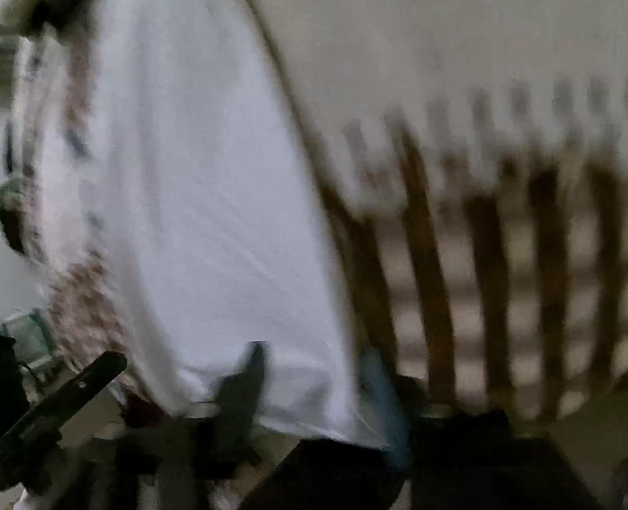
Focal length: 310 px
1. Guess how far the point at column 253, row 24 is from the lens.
0.130m
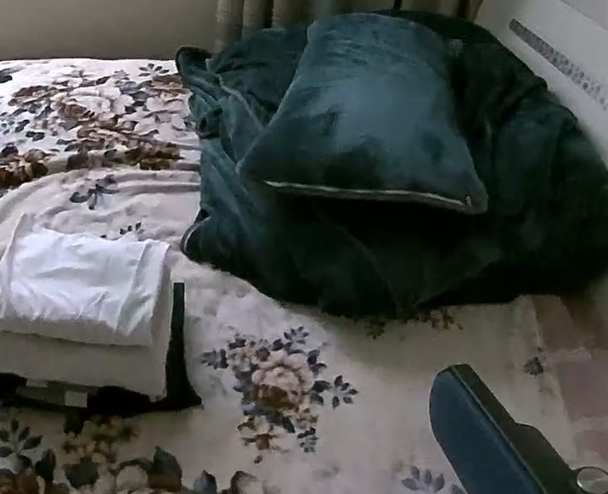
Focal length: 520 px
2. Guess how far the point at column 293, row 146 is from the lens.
0.912m
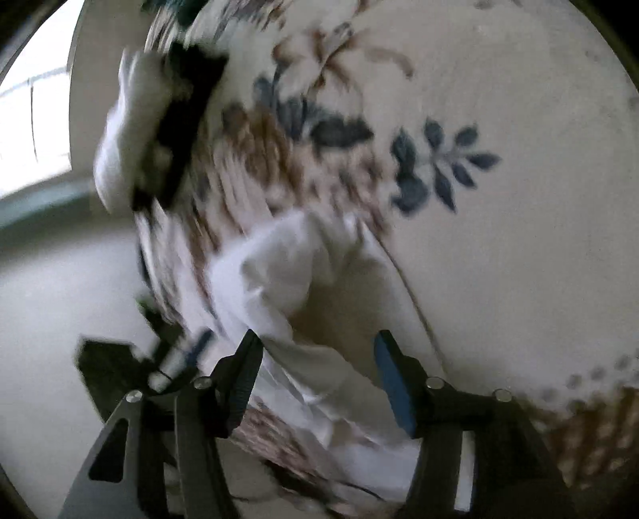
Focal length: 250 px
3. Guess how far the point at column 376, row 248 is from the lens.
0.158m
